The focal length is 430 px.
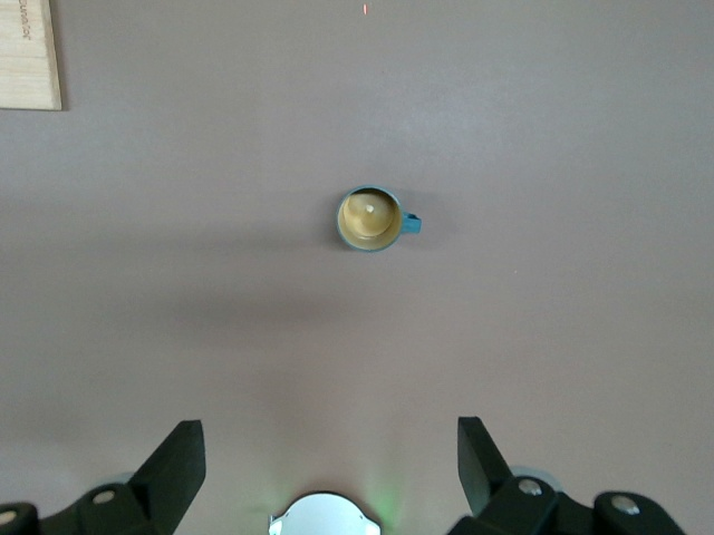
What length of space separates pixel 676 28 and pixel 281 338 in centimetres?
68.1

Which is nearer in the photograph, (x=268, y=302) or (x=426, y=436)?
(x=268, y=302)

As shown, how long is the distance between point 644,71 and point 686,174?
0.503 ft

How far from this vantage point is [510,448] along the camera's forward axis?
0.69 m

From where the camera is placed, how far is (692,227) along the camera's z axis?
609 mm

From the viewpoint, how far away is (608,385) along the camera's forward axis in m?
0.67

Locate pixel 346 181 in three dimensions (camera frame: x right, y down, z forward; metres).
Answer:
(-0.019, -0.124, 0.607)

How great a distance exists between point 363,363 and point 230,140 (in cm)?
38.1

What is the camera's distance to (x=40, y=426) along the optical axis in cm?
70.8

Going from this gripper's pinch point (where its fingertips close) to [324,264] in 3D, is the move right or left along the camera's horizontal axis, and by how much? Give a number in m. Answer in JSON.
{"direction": "left", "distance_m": 0.041}

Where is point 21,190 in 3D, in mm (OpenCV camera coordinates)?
(-491, -115, 621)

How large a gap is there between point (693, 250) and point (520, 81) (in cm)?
35.0

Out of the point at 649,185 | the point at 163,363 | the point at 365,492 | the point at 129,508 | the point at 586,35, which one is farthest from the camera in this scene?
the point at 365,492

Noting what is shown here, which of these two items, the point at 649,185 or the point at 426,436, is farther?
the point at 426,436

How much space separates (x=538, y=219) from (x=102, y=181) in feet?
2.06

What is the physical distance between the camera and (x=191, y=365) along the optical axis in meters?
0.68

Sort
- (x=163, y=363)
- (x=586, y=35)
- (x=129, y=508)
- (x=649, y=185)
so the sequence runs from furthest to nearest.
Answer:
(x=163, y=363), (x=649, y=185), (x=586, y=35), (x=129, y=508)

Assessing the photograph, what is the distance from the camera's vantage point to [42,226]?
63.2 centimetres

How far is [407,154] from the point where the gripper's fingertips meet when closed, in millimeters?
491

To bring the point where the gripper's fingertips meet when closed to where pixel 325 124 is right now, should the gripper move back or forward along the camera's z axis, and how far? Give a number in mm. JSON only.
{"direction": "forward", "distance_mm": 426}

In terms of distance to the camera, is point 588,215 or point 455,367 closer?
point 588,215

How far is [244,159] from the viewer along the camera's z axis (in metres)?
0.60

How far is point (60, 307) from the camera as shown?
0.66 metres

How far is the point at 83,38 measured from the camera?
1.881 feet

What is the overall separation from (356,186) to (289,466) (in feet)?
1.54

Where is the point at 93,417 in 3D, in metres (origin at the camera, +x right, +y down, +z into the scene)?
(-0.437, 0.243, 0.702)

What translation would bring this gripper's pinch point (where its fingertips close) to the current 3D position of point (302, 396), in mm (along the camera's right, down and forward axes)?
(-79, 142, 520)
